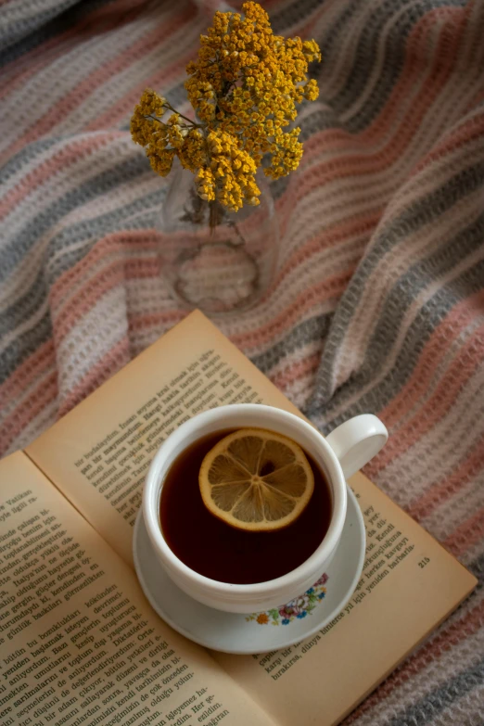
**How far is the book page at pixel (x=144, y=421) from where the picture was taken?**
25.4 in

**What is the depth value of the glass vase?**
27.7 in

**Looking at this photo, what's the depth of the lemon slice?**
22.8 in

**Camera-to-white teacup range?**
22.3 in

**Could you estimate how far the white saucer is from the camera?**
23.0 in

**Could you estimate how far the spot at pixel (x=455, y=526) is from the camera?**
25.3 in

